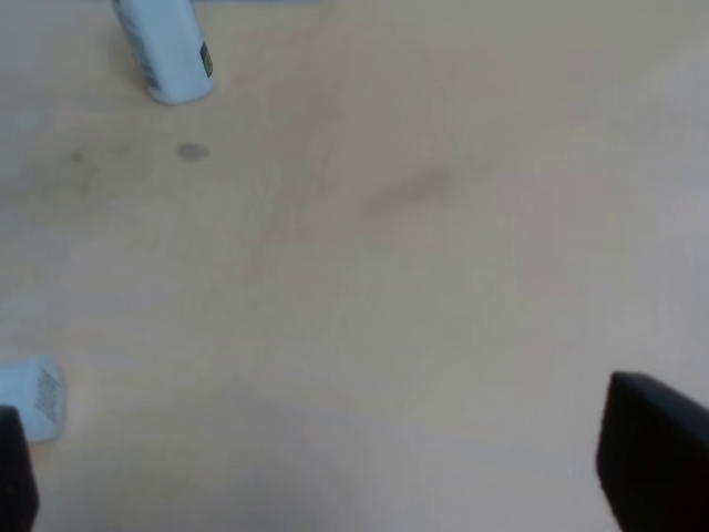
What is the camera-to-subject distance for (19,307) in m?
0.446

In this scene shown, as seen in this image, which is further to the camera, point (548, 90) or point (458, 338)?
point (548, 90)

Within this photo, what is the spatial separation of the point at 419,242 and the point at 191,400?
0.176 metres

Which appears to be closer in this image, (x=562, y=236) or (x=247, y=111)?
(x=562, y=236)

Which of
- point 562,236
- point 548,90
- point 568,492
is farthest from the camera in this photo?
point 548,90

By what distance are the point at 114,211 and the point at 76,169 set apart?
2.27 inches

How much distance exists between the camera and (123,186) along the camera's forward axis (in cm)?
50.1

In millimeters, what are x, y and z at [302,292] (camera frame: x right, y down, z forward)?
(-37, 8, 436)

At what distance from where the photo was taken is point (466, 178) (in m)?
0.481

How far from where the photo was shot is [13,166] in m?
0.522

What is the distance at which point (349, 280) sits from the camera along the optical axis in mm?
439

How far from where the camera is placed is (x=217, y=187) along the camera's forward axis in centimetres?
49.4

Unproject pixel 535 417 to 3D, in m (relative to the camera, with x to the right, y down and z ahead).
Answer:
(0.097, 0.076, 0.378)

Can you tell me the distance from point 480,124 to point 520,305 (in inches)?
6.32

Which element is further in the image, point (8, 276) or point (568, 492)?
point (8, 276)

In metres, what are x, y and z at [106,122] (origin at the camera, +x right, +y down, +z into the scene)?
(-0.201, -0.125, 0.542)

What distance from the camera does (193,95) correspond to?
1.796 feet

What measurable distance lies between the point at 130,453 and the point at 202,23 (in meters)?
0.395

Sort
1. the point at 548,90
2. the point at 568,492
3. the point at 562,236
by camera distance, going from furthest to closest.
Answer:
the point at 548,90 → the point at 562,236 → the point at 568,492

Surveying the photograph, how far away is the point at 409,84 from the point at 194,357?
0.277 meters

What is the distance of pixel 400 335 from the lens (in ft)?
1.356

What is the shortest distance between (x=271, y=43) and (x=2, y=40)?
0.810ft

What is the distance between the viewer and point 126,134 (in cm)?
53.3
